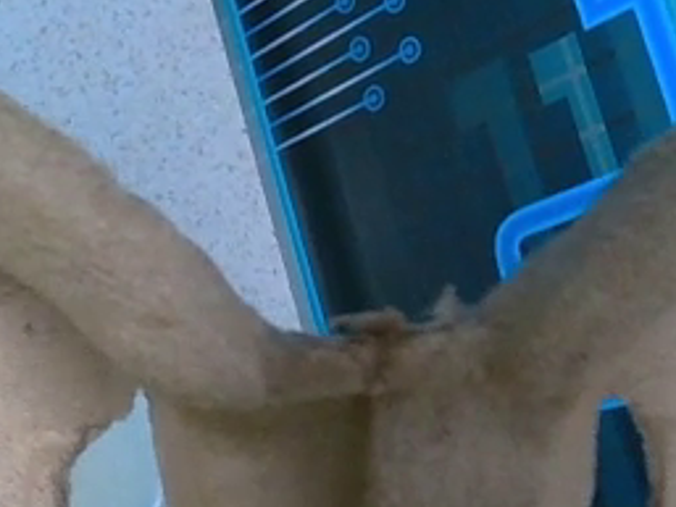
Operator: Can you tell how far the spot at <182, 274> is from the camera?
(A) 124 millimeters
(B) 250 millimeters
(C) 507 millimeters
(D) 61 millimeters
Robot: D
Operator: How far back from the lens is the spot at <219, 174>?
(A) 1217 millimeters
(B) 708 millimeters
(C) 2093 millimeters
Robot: B
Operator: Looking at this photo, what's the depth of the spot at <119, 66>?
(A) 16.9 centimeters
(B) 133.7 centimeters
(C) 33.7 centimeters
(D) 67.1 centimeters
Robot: D
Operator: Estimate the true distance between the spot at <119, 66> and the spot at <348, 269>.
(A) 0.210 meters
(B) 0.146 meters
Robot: A
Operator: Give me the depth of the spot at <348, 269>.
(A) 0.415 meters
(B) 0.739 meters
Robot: B
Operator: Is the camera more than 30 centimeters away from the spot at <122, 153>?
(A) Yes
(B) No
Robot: A
